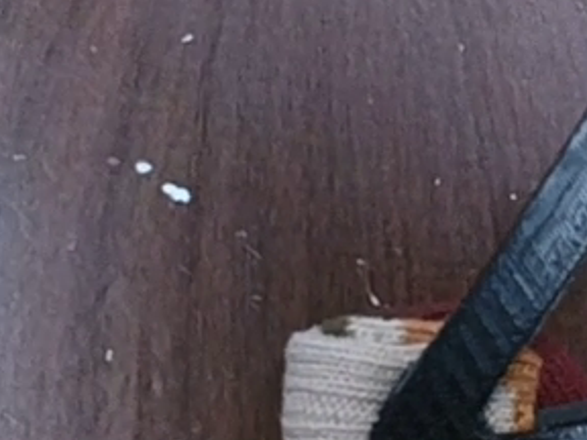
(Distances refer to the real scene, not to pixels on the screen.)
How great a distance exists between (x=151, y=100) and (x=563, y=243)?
0.246 feet

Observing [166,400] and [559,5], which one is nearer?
[166,400]

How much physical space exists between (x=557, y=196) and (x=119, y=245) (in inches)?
2.63

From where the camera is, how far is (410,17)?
148mm

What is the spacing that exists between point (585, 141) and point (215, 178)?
0.063 metres

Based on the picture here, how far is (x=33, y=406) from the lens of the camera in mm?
95

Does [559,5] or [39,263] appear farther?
[559,5]

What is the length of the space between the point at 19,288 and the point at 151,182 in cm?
2.8

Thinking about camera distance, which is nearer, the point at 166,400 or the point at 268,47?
the point at 166,400

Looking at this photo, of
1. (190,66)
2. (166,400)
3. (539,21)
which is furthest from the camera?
(539,21)

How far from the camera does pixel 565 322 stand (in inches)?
5.03

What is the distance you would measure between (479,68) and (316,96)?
4.2 cm

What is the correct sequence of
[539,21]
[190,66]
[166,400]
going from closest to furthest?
1. [166,400]
2. [190,66]
3. [539,21]

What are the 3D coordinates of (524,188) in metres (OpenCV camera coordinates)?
(0.048, -0.007, 0.138)

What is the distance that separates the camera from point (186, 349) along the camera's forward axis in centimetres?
10.5

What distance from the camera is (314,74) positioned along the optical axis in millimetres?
133

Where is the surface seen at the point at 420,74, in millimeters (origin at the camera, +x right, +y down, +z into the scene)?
(26, -31, 142)

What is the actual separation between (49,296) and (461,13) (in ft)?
0.360

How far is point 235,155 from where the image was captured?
4.76 inches

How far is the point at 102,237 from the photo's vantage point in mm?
108

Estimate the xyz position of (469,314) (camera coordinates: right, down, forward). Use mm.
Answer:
(23, 12, 86)

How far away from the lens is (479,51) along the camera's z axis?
15.0cm

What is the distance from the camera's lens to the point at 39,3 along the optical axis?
12.2 cm
